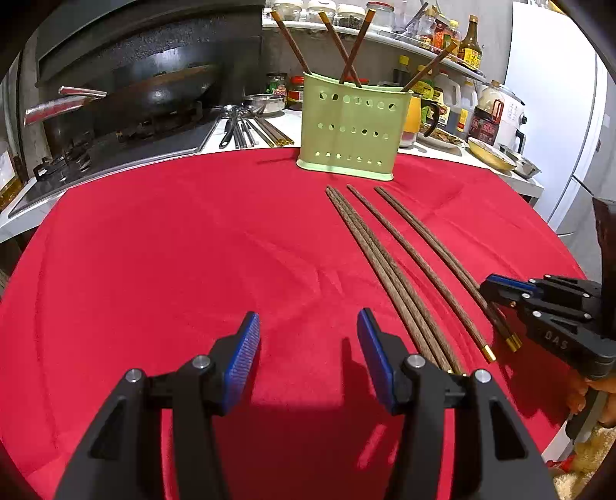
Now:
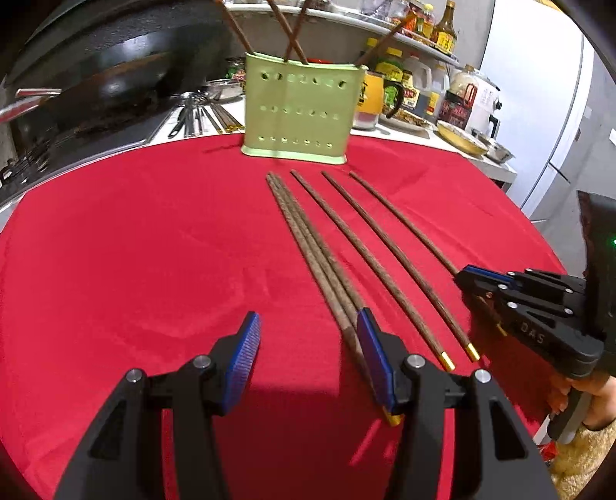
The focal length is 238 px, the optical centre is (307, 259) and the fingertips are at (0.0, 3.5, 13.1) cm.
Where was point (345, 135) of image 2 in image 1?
[393, 154]
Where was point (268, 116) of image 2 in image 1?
[325, 134]
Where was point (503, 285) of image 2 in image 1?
[526, 294]
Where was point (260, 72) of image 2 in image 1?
[318, 91]
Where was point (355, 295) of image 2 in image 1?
[414, 295]
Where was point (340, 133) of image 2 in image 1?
[390, 152]
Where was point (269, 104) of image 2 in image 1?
[325, 122]
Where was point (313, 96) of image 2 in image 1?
[366, 117]
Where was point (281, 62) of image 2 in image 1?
[338, 83]
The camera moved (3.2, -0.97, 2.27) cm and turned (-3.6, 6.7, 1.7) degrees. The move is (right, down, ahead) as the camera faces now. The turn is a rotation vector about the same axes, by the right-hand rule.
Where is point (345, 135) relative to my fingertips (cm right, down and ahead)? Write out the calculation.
Same point in image 1: (393, 154)
Lens distortion: too large to triangulate
Depth ≈ 26.7 cm
Right of the camera ≈ 4.8 cm
Down from the camera ≈ -15.5 cm
From the fingertips = (right, down, depth) - fingertips = (4.8, -15.5, 26.7) - (0.0, 3.5, 13.1) = (4.8, -19.0, 13.6) cm
Between the fingers? no
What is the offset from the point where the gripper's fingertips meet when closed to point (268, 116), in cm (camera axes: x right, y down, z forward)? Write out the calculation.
Same point in image 1: (325, 134)
Lens distortion: too large to triangulate
Depth ≈ 24.2 cm
Right of the camera ≈ -4.6 cm
Down from the camera ≈ -16.9 cm
From the fingertips = (right, down, depth) - fingertips = (-4.6, -16.9, 24.2) - (0.0, 3.5, 13.1) = (-4.6, -20.4, 11.1) cm
Between the fingers? no
